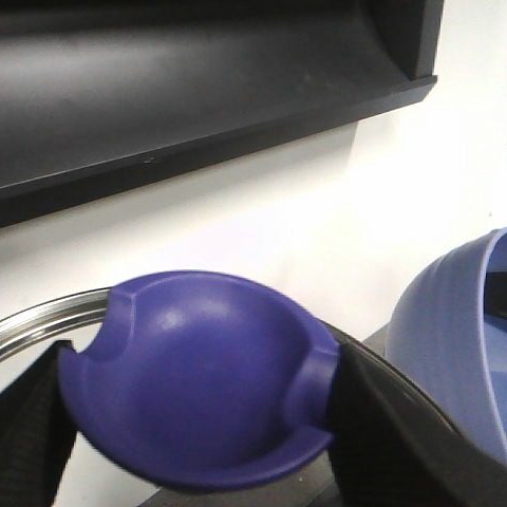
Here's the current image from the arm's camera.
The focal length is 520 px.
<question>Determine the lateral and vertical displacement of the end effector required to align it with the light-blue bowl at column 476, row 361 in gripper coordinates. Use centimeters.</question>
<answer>Right by 10.9 cm, down by 4.9 cm</answer>
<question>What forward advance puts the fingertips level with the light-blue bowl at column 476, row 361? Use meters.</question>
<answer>0.078 m</answer>
